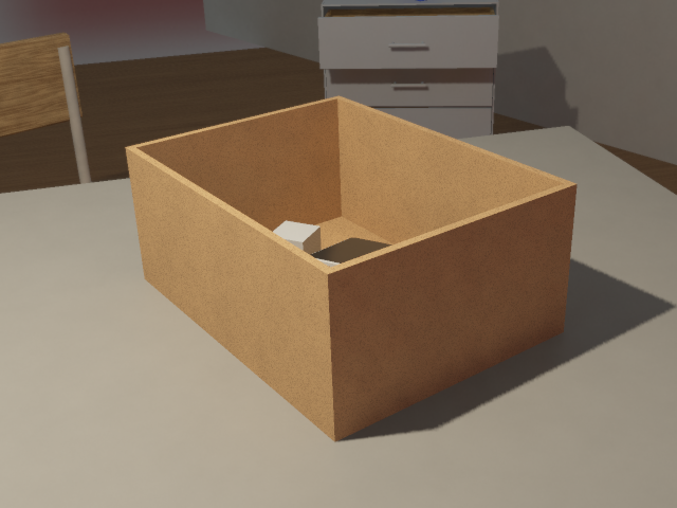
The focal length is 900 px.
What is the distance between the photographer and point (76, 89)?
7.382ft

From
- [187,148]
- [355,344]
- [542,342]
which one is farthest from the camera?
[187,148]

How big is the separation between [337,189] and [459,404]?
0.451 meters

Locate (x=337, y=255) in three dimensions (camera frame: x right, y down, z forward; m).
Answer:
(-0.001, 0.002, 0.973)

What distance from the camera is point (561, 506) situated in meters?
0.728

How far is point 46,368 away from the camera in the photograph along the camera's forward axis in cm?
93.3

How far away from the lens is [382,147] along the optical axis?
112.1 centimetres

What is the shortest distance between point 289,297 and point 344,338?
6.6cm

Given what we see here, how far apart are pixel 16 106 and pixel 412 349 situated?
164.0cm

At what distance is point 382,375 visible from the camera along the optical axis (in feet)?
2.680

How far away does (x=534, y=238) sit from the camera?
879 millimetres

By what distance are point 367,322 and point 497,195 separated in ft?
0.888

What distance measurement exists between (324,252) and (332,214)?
0.853ft

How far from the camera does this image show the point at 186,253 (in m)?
0.969

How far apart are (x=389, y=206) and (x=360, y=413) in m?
0.388

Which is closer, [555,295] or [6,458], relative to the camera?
[6,458]

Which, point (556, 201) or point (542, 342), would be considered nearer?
point (556, 201)

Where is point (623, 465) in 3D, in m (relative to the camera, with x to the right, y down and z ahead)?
(0.243, 0.180, 0.770)

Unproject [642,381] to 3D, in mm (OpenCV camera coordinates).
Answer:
(295, 124, 878)

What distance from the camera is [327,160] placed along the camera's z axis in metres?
1.197

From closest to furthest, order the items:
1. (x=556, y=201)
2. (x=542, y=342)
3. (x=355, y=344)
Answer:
(x=355, y=344) → (x=556, y=201) → (x=542, y=342)

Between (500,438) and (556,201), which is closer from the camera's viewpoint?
(500,438)

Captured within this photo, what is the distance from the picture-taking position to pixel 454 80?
2.763 m
